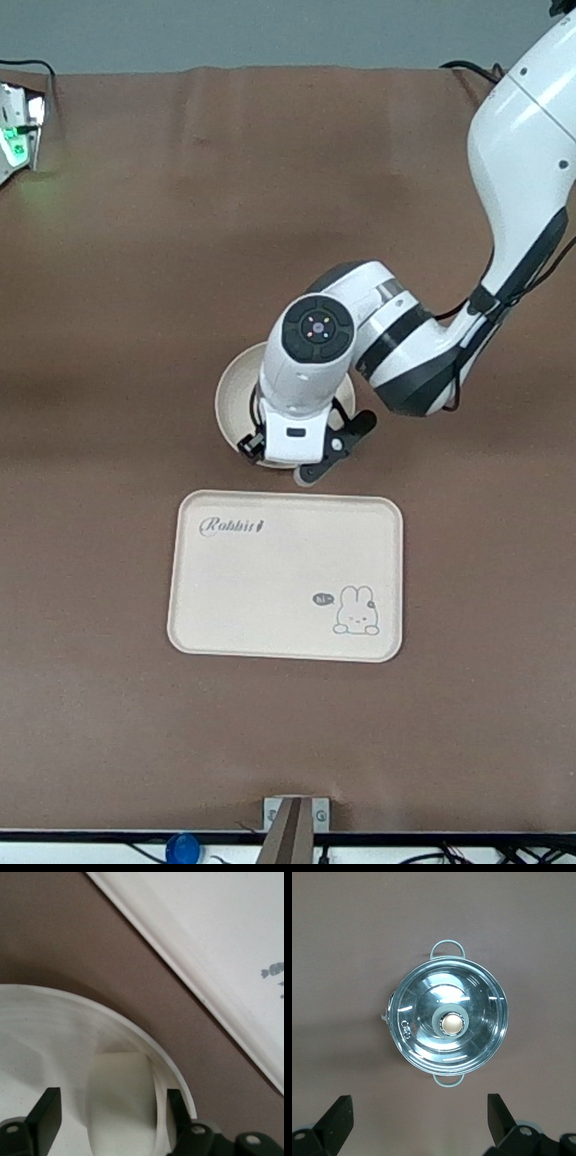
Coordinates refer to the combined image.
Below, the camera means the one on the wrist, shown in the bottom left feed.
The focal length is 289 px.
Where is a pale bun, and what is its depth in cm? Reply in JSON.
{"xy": [121, 1113], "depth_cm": 14.4}
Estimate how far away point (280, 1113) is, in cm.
19.8
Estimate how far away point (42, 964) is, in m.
0.158
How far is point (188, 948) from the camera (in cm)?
16.0
